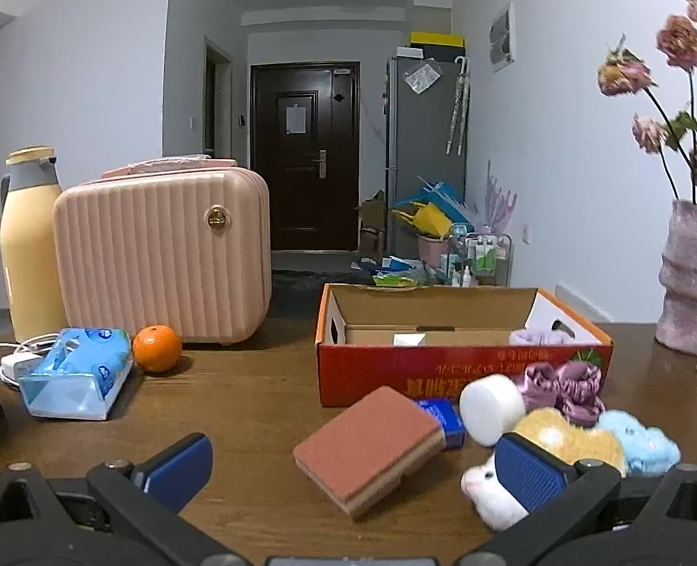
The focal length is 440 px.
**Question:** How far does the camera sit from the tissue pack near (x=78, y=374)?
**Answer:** Roughly 38.6 centimeters from the viewpoint.

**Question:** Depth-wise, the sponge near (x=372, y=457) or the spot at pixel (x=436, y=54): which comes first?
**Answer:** Going with the sponge near (x=372, y=457).

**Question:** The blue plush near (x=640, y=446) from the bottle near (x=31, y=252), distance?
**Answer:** Around 79.3 centimeters.

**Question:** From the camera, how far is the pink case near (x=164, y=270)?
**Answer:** I'd estimate 54.9 centimeters.

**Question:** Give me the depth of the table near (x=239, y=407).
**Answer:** 44.3 centimeters, roughly.

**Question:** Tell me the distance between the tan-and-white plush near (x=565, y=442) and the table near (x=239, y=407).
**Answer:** 31.9 centimeters

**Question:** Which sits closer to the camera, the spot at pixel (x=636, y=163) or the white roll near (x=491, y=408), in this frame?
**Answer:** I'd say the white roll near (x=491, y=408).

